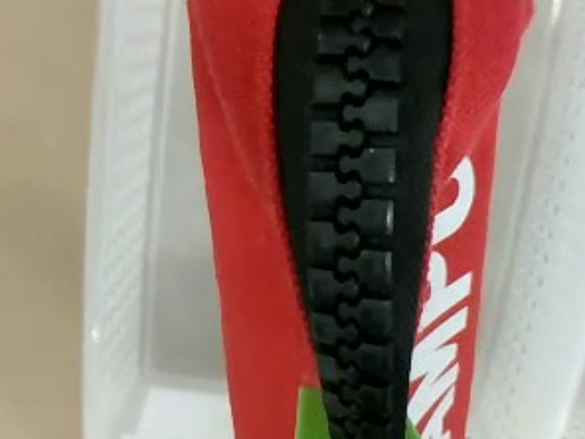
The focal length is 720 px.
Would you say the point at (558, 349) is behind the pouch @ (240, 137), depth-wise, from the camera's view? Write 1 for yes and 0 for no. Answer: 1
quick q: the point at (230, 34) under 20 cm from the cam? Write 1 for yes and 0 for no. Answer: 1
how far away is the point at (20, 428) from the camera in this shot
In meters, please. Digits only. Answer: 0.393
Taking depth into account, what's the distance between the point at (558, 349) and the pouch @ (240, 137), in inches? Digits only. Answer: 9.4
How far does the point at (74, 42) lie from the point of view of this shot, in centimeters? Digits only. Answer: 33.3
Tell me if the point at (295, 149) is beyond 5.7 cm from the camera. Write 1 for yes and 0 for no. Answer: 1
